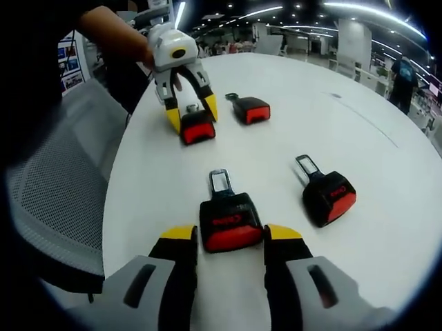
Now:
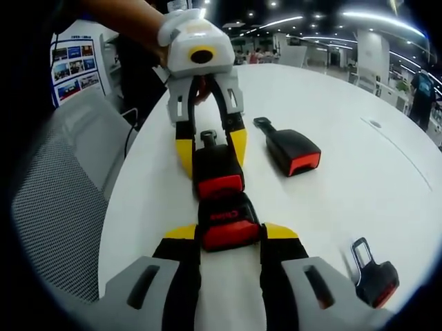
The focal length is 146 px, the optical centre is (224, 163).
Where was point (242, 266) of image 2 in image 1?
[215, 174]
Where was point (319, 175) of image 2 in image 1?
[272, 124]
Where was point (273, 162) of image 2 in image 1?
[238, 118]
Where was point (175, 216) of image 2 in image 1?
[168, 155]
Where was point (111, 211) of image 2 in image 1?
[117, 166]
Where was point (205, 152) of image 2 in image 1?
[189, 116]
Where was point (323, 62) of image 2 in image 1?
[304, 50]
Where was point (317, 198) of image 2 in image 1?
[269, 136]
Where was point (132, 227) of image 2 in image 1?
[136, 169]
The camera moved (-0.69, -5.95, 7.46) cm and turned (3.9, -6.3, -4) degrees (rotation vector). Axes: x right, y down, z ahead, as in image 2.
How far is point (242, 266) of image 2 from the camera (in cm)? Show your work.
Match in image 1: (215, 174)
Lens distortion: too large to triangulate
Depth by eye: about 9.6 cm
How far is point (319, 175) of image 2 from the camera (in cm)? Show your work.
Match in image 1: (272, 124)
Lens distortion: too large to triangulate
Depth by eye: about 15.4 cm
